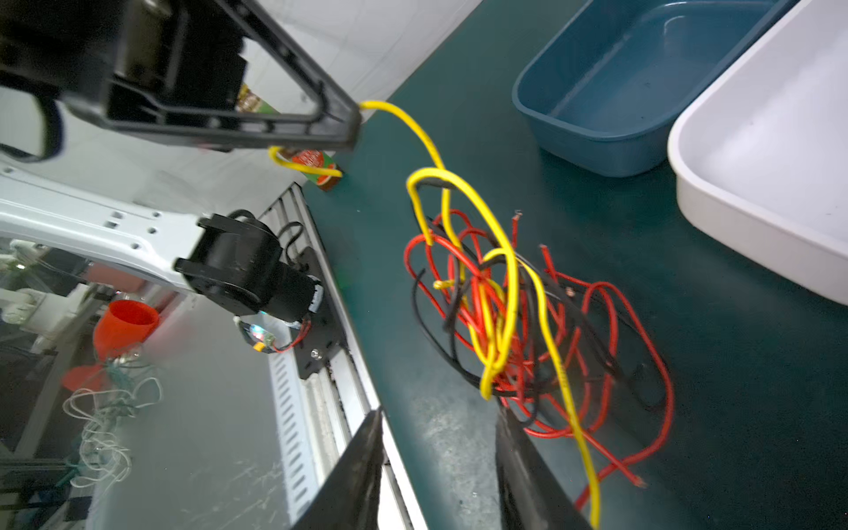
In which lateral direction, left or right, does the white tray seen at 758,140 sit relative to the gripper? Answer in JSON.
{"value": "right"}
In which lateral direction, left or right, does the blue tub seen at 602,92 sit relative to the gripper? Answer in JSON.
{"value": "right"}
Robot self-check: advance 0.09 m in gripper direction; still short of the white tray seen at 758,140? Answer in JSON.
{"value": true}
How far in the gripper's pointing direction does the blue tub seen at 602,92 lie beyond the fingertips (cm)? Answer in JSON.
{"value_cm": 31.0}
